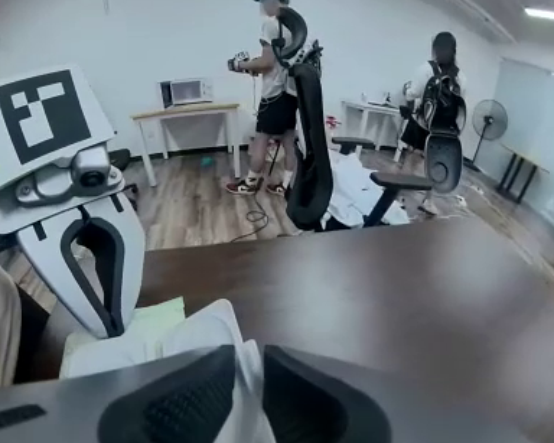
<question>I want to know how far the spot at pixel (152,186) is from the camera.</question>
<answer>The estimated depth of the spot at pixel (152,186) from the camera is 210 centimeters.</answer>
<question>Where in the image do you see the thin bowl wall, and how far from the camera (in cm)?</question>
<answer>No thin bowl wall in view, so I can't say.</answer>
